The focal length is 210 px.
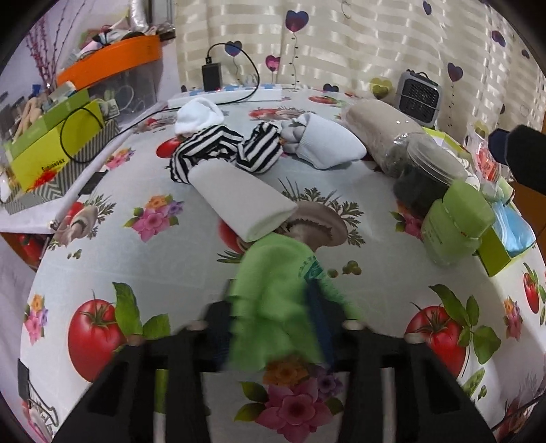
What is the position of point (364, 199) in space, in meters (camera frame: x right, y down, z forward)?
(0.087, -0.030, 0.184)

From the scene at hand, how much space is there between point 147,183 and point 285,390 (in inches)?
8.90

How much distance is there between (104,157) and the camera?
0.821ft

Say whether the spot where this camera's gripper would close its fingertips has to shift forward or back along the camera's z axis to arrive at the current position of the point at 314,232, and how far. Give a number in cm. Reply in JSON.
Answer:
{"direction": "forward", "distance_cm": 2.7}

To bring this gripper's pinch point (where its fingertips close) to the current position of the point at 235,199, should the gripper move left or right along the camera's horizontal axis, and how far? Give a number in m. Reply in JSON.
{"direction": "left", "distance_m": 0.026}

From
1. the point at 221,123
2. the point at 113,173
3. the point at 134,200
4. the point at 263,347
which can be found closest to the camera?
the point at 263,347

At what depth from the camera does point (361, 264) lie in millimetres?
140

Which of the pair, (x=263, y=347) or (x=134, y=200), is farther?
(x=134, y=200)

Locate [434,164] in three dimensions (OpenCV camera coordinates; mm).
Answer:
(135, -56, 131)

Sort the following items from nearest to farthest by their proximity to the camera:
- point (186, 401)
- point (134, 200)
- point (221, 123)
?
point (186, 401)
point (134, 200)
point (221, 123)

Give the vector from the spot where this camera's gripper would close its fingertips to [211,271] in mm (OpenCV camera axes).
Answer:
(-41, -8, 5)

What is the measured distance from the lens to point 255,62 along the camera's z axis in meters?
0.410

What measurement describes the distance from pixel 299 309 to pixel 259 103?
39.8 centimetres

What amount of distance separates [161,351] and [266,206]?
10.6 centimetres

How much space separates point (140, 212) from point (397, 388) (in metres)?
0.221

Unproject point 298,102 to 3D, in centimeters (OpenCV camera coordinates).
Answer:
(5.3, -27.0, 37.9)

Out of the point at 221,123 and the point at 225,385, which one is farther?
the point at 221,123

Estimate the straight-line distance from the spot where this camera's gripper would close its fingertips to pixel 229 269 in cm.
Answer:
3.1

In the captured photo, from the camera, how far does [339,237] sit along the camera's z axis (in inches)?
6.10

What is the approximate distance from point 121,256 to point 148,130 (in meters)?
0.279

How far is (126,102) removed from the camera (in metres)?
0.344

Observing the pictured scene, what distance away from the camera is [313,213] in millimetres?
170

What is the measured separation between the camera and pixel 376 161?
210 mm

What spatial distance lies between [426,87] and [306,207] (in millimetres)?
478

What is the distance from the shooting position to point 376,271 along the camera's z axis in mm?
136

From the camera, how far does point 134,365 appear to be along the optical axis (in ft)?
0.166
